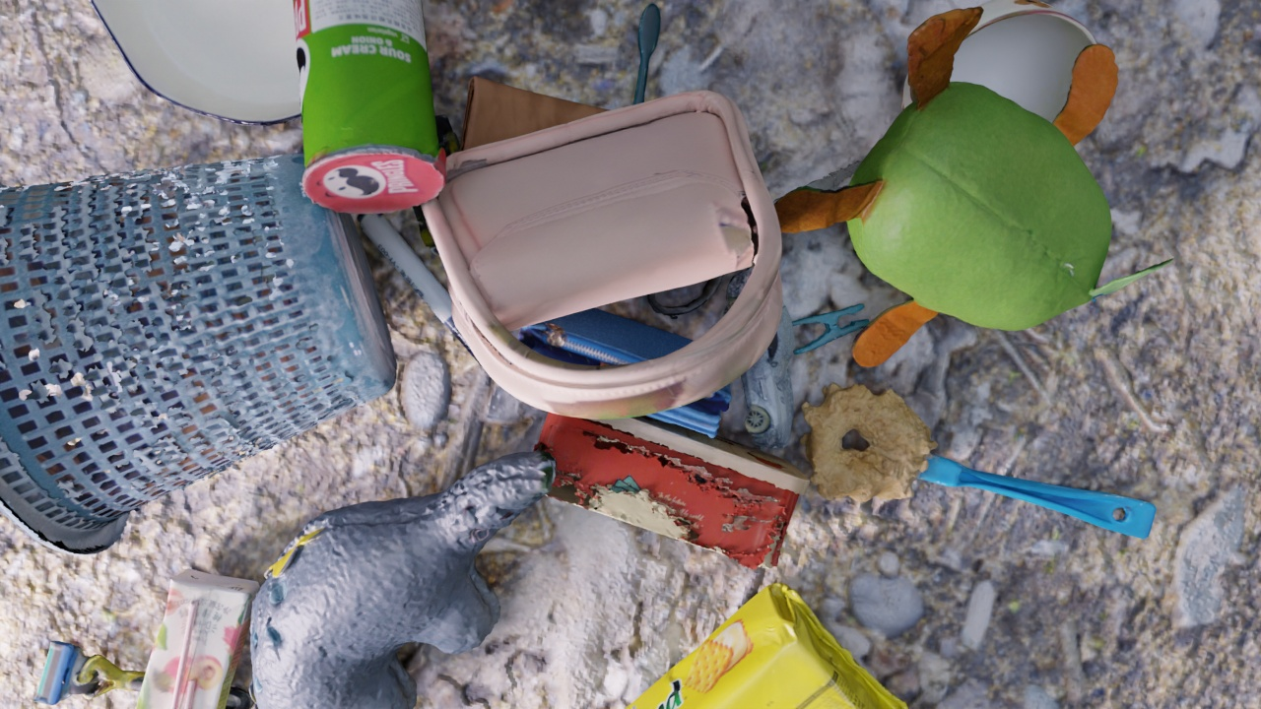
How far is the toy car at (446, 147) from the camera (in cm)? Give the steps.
Edge pixels: (450, 120), (421, 238)
Actual span ≈ 8.0 cm
Span in pixels = √((450 − 421)² + (238 − 120)²) = 122 px
Focal length ≈ 900 px
Distance = focal length × actual span ÷ span in pixels = 900 × 8.0 ÷ 122 = 59.0 cm
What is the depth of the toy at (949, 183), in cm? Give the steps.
Edge pixels: (777, 201), (1107, 110)
Actual span ≈ 20.2 cm
Span in pixels = √((1107 − 777)² + (201 − 110)²) = 342 px
Distance = focal length × actual span ÷ span in pixels = 900 × 20.2 ÷ 342 = 53.2 cm
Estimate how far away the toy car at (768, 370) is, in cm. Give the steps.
Edge pixels: (749, 271), (769, 452)
Actual span ≈ 11.9 cm
Span in pixels = √((769 − 749)² + (452 − 271)²) = 182 px
Distance = focal length × actual span ÷ span in pixels = 900 × 11.9 ÷ 182 = 58.8 cm
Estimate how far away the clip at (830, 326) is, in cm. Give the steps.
Edge pixels: (792, 325), (864, 305)
Actual span ≈ 5.0 cm
Span in pixels = √((864 − 792)² + (325 − 305)²) = 75 px
Distance = focal length × actual span ÷ span in pixels = 900 × 5.0 ÷ 75 = 60.0 cm
